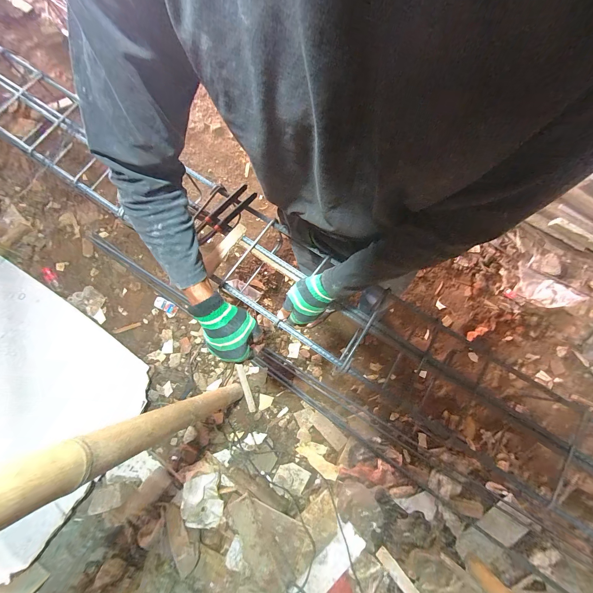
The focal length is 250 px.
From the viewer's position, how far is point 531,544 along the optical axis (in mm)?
1105

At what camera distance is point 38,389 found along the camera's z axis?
1.342 m

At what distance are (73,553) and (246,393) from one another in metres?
0.990

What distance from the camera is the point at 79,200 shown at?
147.9cm

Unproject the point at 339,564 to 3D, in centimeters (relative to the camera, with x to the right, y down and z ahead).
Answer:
(17.4, 108.0, 101.6)

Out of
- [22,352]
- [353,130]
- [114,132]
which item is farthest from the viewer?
[22,352]

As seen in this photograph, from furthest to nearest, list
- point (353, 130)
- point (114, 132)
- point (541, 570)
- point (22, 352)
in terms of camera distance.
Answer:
point (22, 352)
point (541, 570)
point (114, 132)
point (353, 130)

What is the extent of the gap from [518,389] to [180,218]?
1.630 metres

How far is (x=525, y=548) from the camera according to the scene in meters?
1.100

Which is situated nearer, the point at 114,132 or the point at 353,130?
the point at 353,130

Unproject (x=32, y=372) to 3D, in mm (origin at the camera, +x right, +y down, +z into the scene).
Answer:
(-1409, 405, 1341)

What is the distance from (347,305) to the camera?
549mm

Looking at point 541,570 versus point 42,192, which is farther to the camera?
point 42,192

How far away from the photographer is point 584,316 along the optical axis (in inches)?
50.14

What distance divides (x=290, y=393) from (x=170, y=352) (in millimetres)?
655

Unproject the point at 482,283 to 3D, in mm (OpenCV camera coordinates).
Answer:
(981, -66, 1325)

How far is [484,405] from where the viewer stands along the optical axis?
123.3 cm

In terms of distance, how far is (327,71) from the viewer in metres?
0.190

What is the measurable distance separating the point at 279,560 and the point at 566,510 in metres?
1.294

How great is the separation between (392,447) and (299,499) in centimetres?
49.1

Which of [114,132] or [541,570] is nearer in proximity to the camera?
[114,132]

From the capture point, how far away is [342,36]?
16.9 cm

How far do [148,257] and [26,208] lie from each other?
81.4cm
